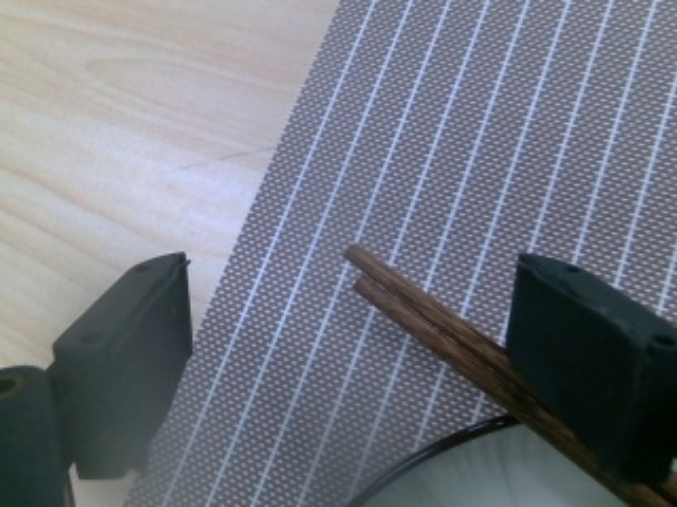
Straight-line distance, the point at (238, 455) to the point at (303, 62)?
(A) 5.0 cm
(B) 8.2 cm
(C) 13.5 cm
(D) 22.1 cm
-> C
distance from camera to the point at (620, 374)?
(A) 12.7 cm
(B) 7.0 cm
-> B
Is the point at (66, 296) more than 37 cm from where the picture was taken?
(A) Yes
(B) No
-> B
Could you estimate how far the point at (238, 455) is from the camera?
(A) 22.1 cm
(B) 14.0 cm
(C) 34.7 cm
(D) 54.6 cm
-> B
